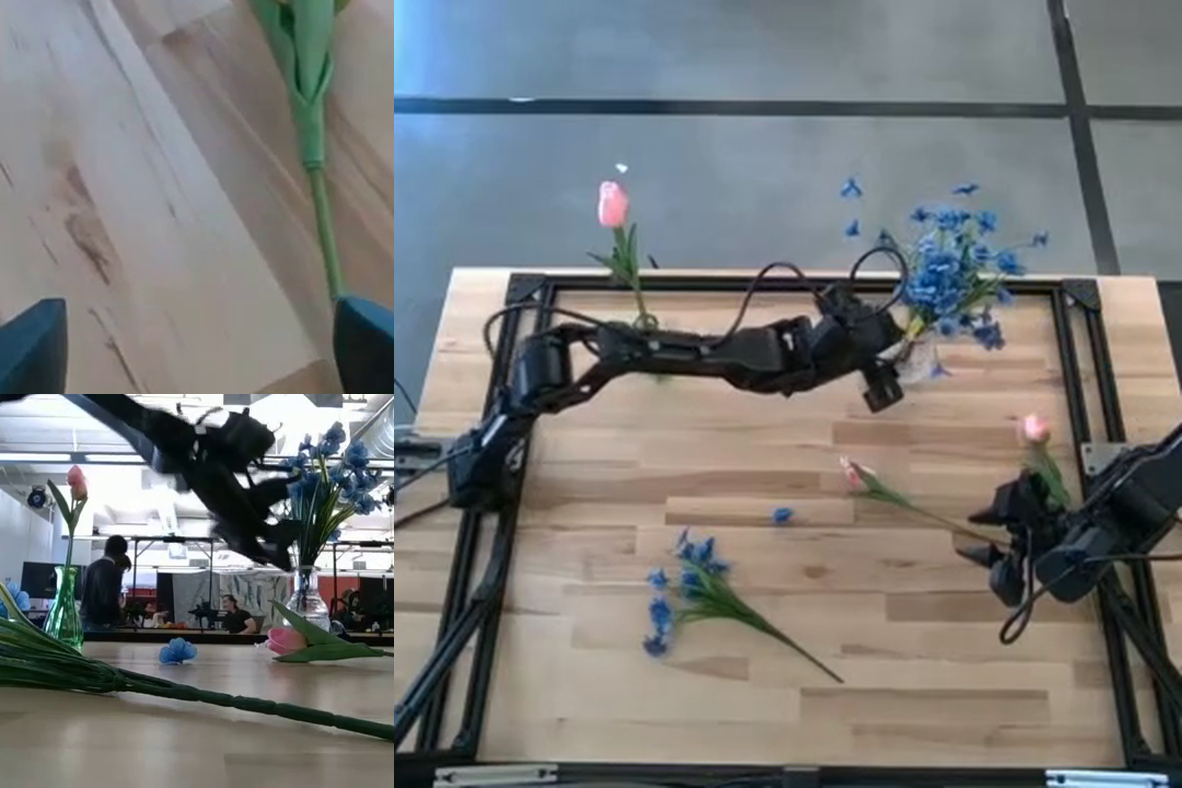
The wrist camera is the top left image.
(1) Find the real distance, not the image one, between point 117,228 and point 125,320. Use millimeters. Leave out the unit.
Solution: 34
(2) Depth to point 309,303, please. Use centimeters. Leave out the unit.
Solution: 19.3
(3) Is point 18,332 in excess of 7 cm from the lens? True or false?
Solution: true
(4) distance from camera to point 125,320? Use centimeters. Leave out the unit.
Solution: 19.9
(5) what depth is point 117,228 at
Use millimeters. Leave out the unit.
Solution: 215
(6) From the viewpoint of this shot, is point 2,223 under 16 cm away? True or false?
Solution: false
